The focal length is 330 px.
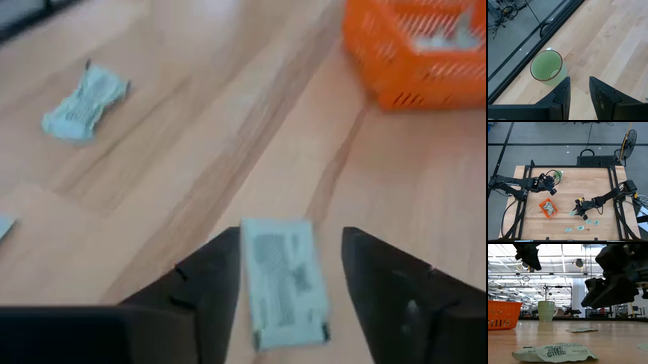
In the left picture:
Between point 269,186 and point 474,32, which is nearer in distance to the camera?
point 269,186

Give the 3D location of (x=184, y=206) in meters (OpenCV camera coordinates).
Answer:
(-0.029, 0.013, 0.169)

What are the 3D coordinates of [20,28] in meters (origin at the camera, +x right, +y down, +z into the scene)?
(-0.151, -0.104, 0.230)

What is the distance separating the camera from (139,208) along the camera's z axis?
0.166 m

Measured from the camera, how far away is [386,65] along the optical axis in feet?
0.679

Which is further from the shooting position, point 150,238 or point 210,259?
point 150,238

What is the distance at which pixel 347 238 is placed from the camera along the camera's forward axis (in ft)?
0.329

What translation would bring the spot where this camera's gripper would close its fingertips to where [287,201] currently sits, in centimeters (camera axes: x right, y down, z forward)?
(0.9, -0.8, 7.0)

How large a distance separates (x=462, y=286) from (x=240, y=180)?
0.422 feet

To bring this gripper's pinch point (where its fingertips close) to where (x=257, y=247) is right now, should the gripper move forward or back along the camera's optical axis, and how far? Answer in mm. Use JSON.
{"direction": "forward", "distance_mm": 52}

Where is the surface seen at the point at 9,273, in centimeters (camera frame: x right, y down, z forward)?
(-9.9, 3.9, 14.3)

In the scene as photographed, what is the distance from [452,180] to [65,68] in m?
0.257

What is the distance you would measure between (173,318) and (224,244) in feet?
0.139

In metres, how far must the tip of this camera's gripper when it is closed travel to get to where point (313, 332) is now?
0.059

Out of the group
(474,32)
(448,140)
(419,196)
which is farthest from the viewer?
(474,32)

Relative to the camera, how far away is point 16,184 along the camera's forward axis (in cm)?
16.6

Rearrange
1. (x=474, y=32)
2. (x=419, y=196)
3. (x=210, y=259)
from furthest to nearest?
(x=474, y=32) → (x=419, y=196) → (x=210, y=259)

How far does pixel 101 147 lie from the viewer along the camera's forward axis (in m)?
0.184

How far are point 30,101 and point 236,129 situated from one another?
0.121 m

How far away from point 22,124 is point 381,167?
209 millimetres

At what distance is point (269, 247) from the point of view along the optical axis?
0.160m

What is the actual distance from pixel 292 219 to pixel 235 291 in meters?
0.085

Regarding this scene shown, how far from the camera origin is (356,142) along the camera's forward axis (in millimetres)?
209

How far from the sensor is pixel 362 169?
19.7 centimetres

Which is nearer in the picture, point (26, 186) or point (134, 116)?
point (26, 186)

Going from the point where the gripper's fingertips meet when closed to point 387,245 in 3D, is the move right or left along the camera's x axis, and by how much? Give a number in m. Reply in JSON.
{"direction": "right", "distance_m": 0.023}

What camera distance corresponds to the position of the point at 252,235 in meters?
0.163
